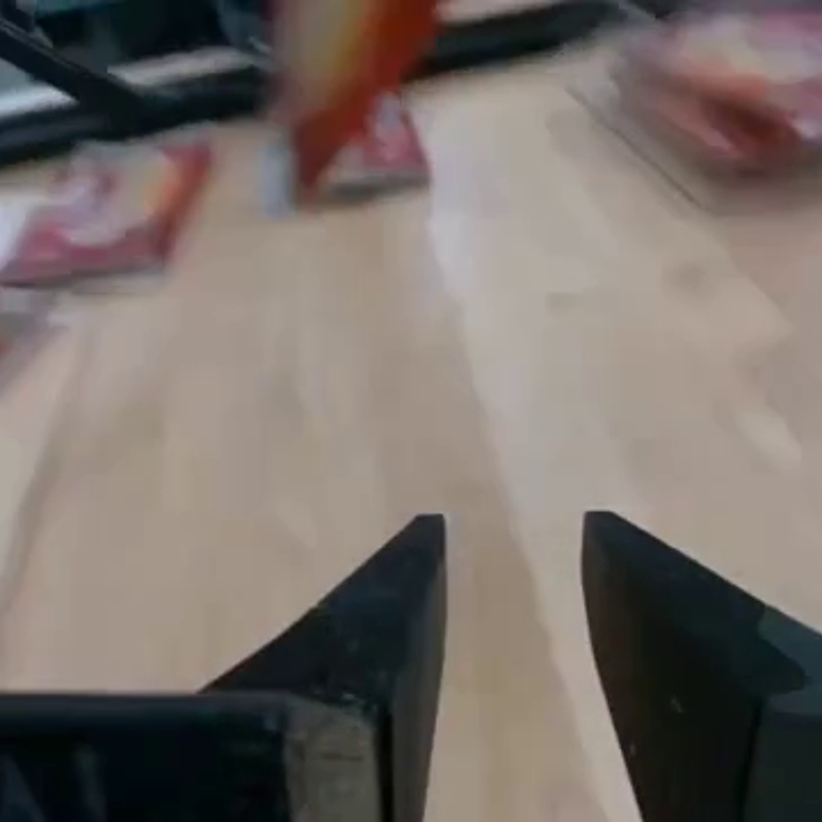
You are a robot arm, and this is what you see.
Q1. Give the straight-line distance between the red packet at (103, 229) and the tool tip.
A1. Approx. 0.412 metres

